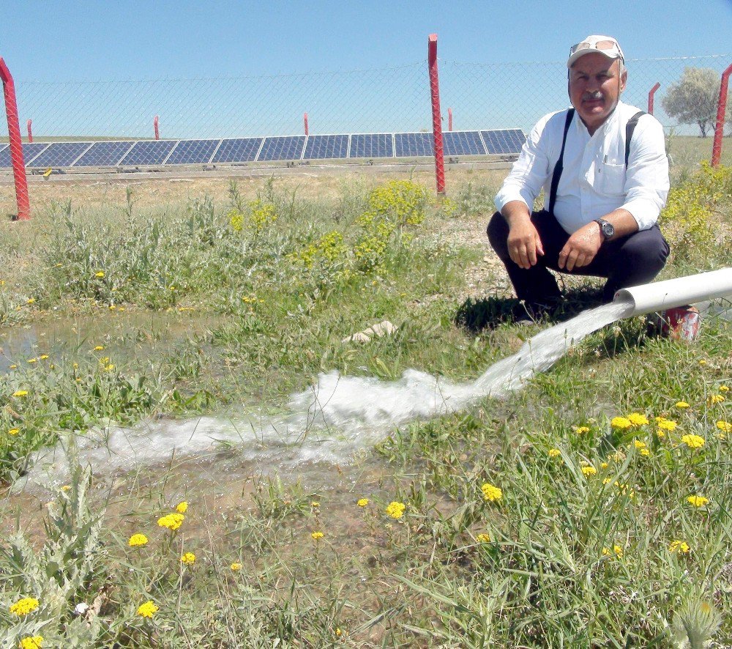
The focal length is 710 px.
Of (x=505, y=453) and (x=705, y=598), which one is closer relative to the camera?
(x=705, y=598)

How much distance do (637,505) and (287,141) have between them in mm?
14365

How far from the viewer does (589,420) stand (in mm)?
2150

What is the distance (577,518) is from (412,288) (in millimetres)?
2894

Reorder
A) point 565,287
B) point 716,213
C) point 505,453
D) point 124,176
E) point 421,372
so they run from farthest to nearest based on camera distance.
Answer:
point 124,176
point 716,213
point 565,287
point 421,372
point 505,453

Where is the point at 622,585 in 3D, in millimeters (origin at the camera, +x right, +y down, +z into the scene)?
(502, 510, 1381)

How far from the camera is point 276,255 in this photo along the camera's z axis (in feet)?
17.1

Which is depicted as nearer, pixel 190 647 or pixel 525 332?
pixel 190 647

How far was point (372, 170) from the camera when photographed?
39.4ft

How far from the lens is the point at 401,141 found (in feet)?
48.3

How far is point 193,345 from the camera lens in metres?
3.66

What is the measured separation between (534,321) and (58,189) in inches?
370

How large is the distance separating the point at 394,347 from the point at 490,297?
86cm

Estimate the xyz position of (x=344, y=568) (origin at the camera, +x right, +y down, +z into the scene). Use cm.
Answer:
(-5, 57, 165)

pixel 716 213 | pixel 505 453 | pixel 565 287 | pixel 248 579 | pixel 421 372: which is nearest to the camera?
pixel 248 579

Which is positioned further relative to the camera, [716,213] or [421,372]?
[716,213]

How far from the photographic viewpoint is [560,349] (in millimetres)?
2744

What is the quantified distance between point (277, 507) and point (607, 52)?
2224mm

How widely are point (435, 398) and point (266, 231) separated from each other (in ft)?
11.5

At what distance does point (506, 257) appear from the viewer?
3451 millimetres

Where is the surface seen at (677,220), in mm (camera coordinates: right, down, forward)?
(2271, -760, 5148)

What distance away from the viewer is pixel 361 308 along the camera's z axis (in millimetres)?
4020

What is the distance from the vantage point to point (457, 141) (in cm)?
1451
